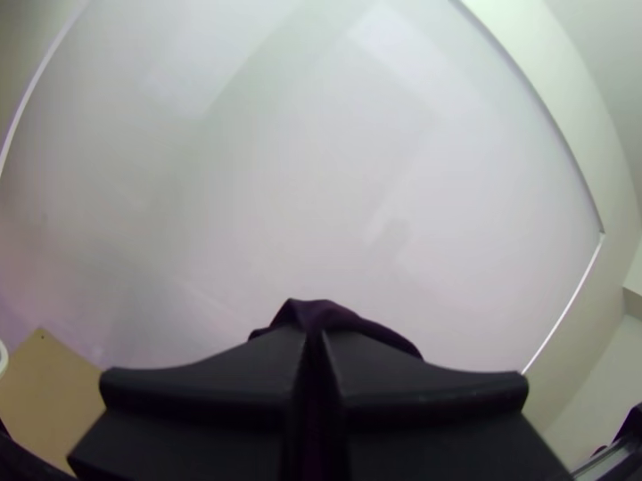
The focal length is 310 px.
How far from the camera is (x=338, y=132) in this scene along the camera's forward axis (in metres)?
0.634

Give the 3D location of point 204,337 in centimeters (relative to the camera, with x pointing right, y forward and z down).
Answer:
(-27.5, 66.8, 22.9)

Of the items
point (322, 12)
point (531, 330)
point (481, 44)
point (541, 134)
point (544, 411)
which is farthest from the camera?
point (544, 411)

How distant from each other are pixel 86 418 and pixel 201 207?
50.0cm

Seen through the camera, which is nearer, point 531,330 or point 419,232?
point 419,232

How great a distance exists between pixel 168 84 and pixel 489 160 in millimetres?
810

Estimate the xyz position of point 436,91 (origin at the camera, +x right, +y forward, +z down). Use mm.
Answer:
(285, 656, -367)

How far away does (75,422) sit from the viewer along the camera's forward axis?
0.345 meters

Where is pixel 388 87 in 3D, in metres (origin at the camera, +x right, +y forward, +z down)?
(0.155, 0.631, -0.350)

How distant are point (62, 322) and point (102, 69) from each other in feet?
2.090

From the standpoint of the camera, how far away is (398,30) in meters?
0.600

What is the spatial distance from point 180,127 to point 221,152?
4.17 inches

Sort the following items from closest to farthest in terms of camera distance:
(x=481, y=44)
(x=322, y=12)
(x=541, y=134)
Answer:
(x=322, y=12) < (x=481, y=44) < (x=541, y=134)

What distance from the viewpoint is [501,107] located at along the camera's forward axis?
702 mm

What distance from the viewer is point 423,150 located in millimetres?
683

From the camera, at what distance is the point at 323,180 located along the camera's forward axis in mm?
650

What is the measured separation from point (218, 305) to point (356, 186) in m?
0.408

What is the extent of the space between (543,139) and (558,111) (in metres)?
0.129

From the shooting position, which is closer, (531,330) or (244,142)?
(244,142)

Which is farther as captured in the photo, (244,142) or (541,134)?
(541,134)

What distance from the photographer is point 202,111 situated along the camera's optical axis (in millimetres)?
562

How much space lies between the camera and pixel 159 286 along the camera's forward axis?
618mm

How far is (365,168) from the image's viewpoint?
0.664 m
